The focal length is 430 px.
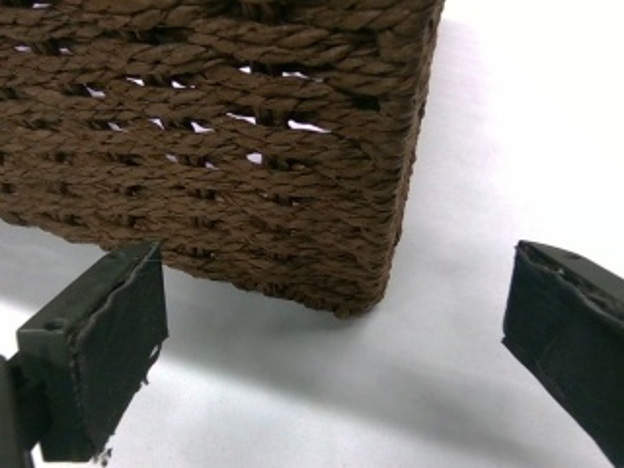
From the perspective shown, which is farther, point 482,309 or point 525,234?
point 525,234

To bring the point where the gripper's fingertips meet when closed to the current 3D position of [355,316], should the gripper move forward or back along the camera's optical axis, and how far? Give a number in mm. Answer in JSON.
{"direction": "forward", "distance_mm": 23}

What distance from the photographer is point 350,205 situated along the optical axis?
10.1 cm

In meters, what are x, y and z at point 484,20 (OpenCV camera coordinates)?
(0.118, -0.146, 0.292)

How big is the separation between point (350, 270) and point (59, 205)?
0.331 ft

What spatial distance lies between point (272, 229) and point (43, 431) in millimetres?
70

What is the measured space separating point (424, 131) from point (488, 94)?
5.3 centimetres

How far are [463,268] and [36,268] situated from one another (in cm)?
15.1

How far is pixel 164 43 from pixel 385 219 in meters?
0.061

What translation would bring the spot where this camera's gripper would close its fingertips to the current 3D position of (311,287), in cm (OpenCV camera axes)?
(-0.5, 1.0, 1.6)

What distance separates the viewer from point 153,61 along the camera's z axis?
0.086 meters

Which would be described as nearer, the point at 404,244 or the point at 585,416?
the point at 585,416

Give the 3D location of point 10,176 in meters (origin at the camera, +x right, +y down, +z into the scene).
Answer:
(-0.103, -0.020, 0.140)

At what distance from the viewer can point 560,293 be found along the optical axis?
3.08 inches

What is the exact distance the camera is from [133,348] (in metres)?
0.077

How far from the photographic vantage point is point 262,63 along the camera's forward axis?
0.265 feet

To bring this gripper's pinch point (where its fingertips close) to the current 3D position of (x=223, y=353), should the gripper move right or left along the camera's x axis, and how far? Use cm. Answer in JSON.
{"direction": "left", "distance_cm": 3.2}

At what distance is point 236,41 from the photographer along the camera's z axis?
0.078m

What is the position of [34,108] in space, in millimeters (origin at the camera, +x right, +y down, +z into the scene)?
(-76, -35, 113)

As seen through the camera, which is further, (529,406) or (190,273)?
(190,273)

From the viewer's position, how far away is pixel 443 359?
0.127 meters

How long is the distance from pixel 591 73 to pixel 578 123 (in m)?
0.059

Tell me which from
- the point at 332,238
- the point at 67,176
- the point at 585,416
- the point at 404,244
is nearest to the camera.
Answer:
the point at 585,416

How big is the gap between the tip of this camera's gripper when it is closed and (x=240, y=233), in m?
0.028

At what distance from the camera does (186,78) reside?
0.090 m

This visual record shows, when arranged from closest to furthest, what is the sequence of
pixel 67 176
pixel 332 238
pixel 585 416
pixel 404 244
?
pixel 585 416 < pixel 332 238 < pixel 67 176 < pixel 404 244

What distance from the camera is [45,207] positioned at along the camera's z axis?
0.144 meters
